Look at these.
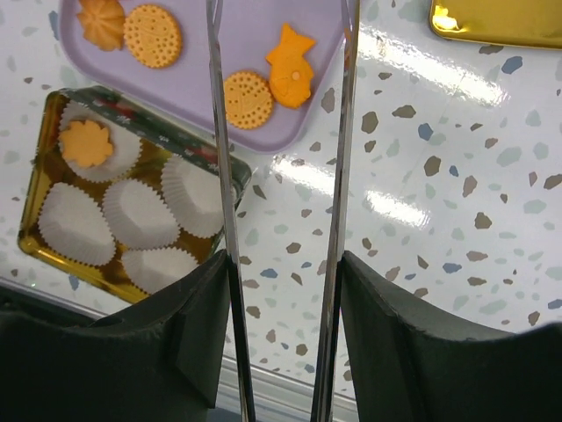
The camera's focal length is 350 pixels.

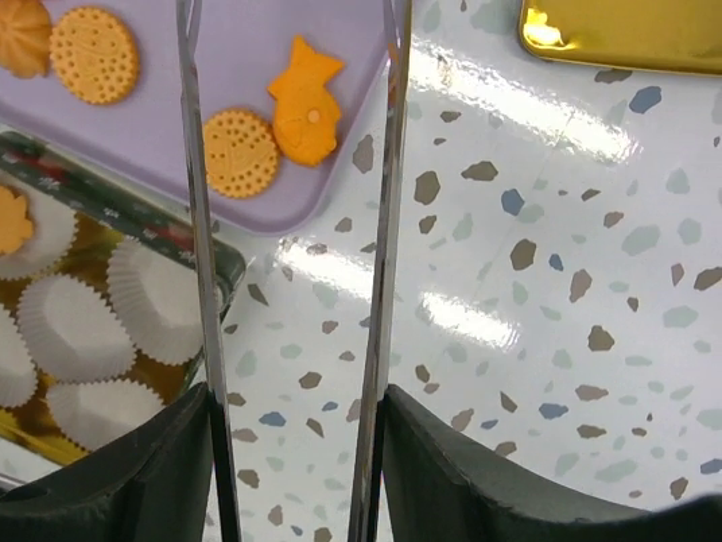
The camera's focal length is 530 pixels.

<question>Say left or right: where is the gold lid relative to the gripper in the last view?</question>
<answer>right</answer>
